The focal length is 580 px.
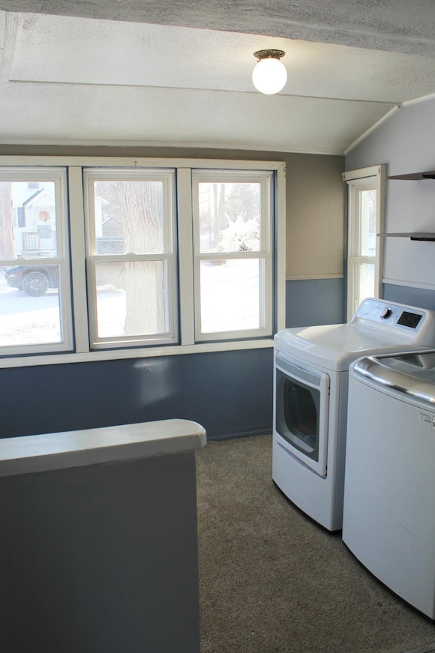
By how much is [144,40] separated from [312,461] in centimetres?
216

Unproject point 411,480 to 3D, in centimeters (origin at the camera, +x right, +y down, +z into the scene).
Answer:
(78, 62, 232)

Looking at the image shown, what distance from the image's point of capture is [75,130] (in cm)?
358

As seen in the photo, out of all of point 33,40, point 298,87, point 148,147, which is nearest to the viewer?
point 33,40

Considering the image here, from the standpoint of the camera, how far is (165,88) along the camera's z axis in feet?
10.6

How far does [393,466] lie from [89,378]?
2202mm

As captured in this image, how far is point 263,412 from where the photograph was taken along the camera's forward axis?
14.2ft

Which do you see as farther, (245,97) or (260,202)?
(260,202)

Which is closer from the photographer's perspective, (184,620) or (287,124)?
(184,620)

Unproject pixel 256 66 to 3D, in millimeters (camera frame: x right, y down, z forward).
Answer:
(183, -1211, 2711)

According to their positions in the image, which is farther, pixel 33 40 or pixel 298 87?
pixel 298 87

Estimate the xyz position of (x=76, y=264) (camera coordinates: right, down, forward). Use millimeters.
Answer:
(-915, -403, 3781)

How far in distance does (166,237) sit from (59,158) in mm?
843

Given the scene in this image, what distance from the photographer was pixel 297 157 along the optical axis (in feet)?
13.7

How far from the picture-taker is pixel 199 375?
4.14m

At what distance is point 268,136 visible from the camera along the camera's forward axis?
12.9ft

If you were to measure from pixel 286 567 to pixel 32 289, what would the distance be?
7.64ft

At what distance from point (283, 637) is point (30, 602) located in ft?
4.30

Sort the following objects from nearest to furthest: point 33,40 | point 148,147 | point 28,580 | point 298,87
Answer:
point 28,580
point 33,40
point 298,87
point 148,147

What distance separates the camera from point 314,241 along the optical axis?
4.29 meters

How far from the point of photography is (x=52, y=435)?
1372 millimetres

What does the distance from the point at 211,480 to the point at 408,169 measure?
226cm

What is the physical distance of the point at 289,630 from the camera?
232 cm
